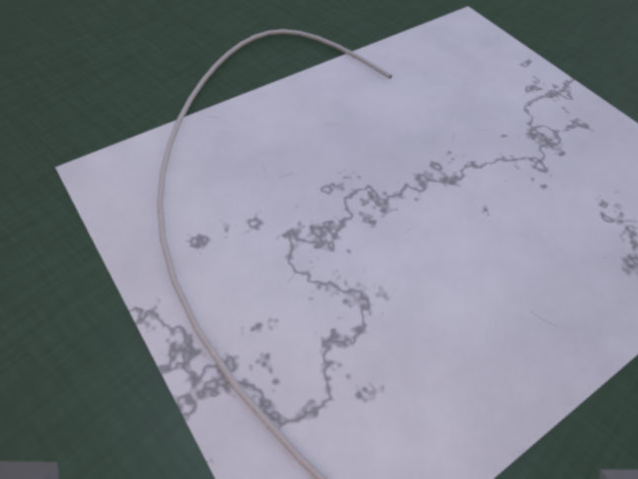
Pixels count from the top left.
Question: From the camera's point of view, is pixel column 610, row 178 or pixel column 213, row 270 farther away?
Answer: pixel column 610, row 178

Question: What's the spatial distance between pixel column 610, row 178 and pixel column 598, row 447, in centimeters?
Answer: around 18.0cm

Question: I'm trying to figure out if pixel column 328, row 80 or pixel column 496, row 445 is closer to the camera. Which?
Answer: pixel column 496, row 445

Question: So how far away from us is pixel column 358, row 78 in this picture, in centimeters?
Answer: around 38.1cm

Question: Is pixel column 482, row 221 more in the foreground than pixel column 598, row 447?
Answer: no

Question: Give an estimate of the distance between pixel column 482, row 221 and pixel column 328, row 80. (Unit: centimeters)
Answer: around 16.0cm

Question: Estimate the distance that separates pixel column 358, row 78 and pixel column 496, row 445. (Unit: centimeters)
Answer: around 26.9cm

